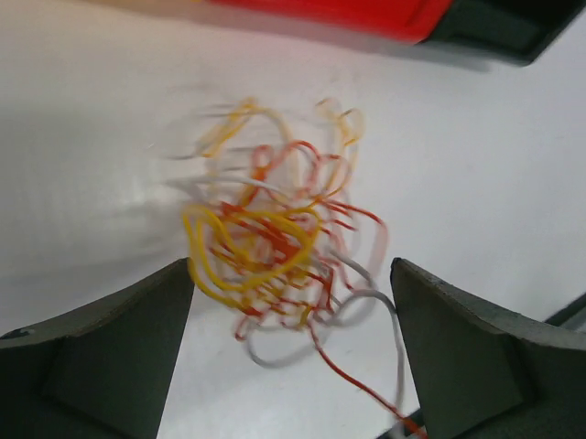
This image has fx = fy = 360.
From the camera's point of view, is pixel [254, 121] more than 11cm away?
yes

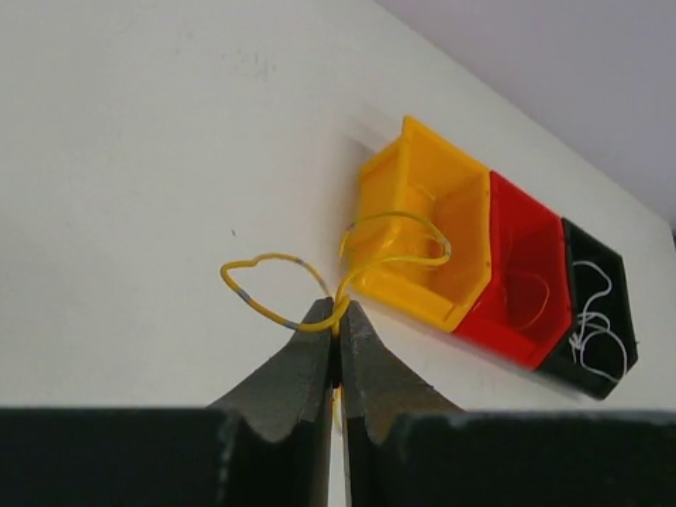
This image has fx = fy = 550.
From the camera's point of view, is pixel [564, 97] more than 170cm away?
no

